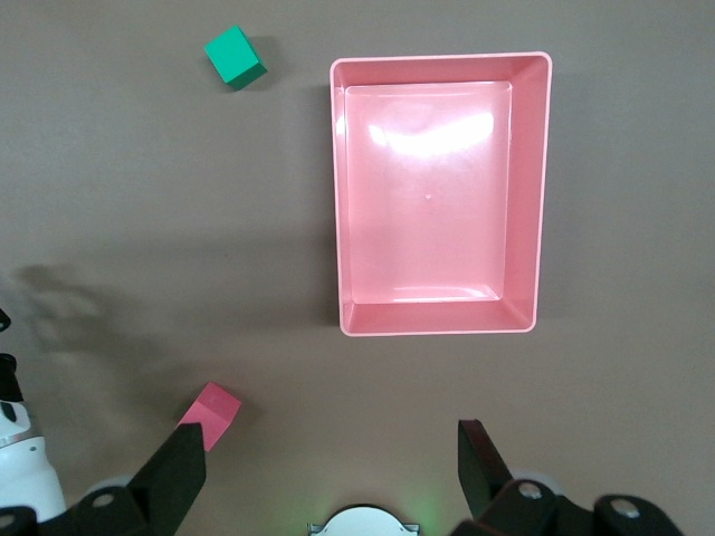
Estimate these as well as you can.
<question>Which is more close to camera, pixel (446, 459) or the pink bin located at (441, 324)?</question>
<answer>The pink bin located at (441, 324)</answer>
<question>pixel (269, 127) further than 38 inches from cam
Reply YES or NO.</question>
<answer>NO</answer>
<question>Using depth, how far is pixel (279, 162) from the pink bin located at (441, 324)? Round it.</question>
<answer>12 inches</answer>
<question>What's the distance from my viewpoint to pixel (322, 249)? Round it.</question>
<answer>24 inches</answer>
<question>I'd like the distance from the camera to pixel (12, 259). Round it.</question>
<answer>25 inches</answer>
